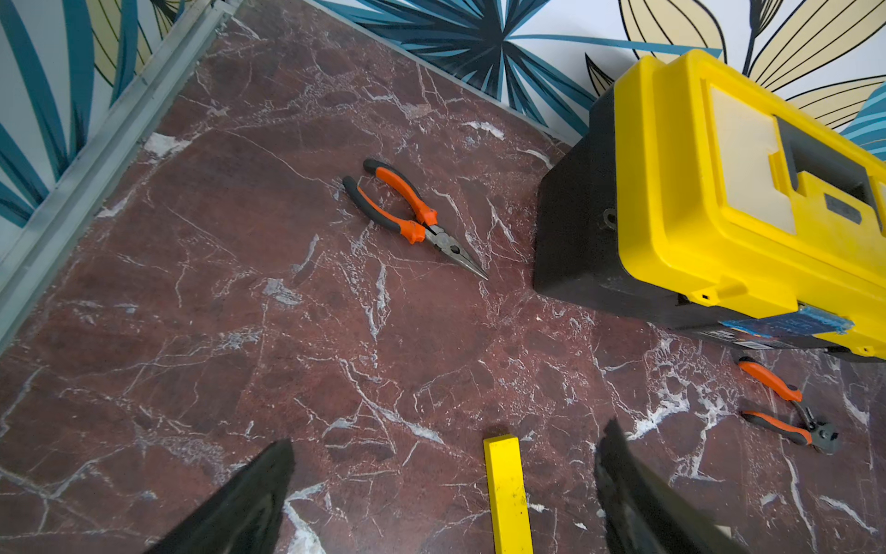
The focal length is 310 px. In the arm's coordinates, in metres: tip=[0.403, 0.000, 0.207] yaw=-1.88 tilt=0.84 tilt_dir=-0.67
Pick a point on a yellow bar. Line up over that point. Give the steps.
Yellow bar: at (512, 535)
Where the gripper would land: (362, 405)
Error right in the image ≈ 0.129 m
Error up in the image ≈ -0.099 m
Image right, in the arm's axes = (cos(yaw), sin(yaw)) = (cos(-1.88), sin(-1.88)) = (-0.304, -0.953)
Image up, in the arm's axes = (-sin(yaw), cos(yaw)) = (0.953, -0.304)
Move = error right × image right + error up × image up = 0.129 × (-0.304, -0.953) + (-0.099) × (0.953, -0.304) = (-0.134, -0.093) m
Target = tip + move = (0.403, 0.000) + (-0.134, -0.093) = (0.269, -0.093) m
Length of the move = √((-0.134)² + (-0.093)²) = 0.163 m
Lined up before moving (within 0.02 m)? 0.163 ≥ 0.02, so no
